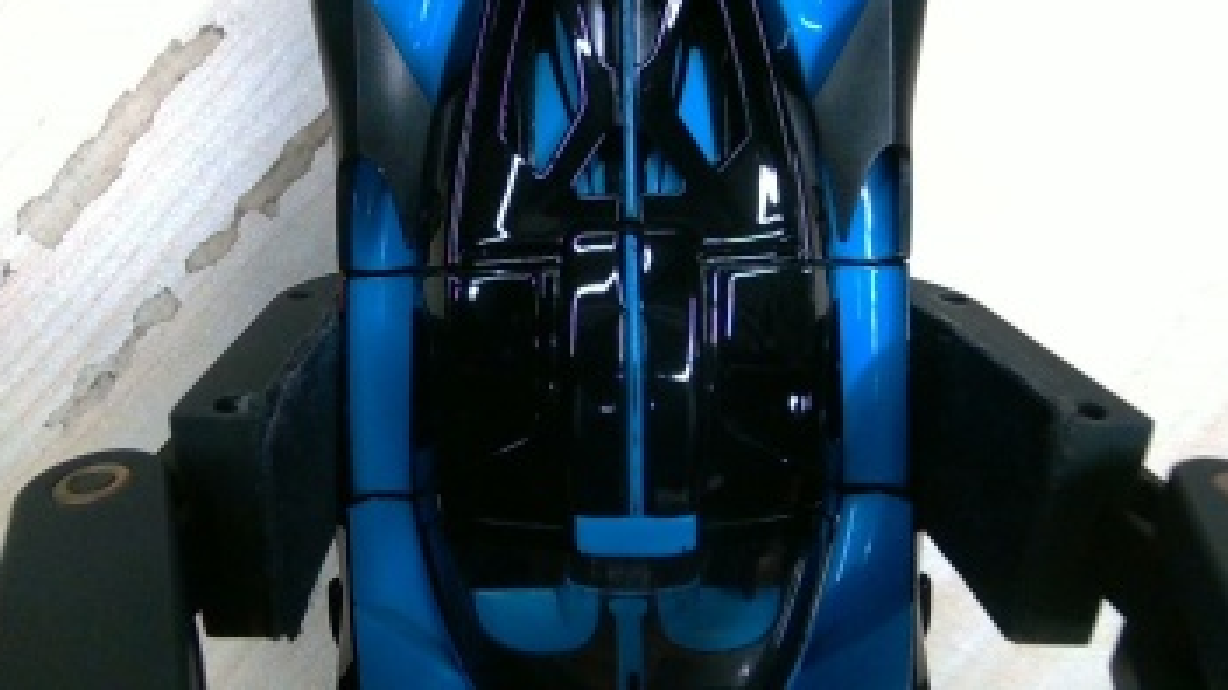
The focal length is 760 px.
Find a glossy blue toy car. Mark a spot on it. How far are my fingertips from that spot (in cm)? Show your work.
Where the fingertips would meet: at (614, 320), depth: about 11.4 cm
Glossy blue toy car: at (617, 19), depth: about 7.1 cm
Forward = object depth - fingertip depth = 7.1 - 11.4 = -4.3 cm
Right of the fingertips: about -0.3 cm
Down from the fingertips: about -3.1 cm
Total distance = sqrt(forward^2 + right^2 + down^2) = sqrt((-4.3)^2 + (-0.3)^2 + (-3.1)^2) = 5.3 cm
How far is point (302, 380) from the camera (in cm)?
6.8
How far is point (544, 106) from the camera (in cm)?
7.2
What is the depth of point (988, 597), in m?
0.07
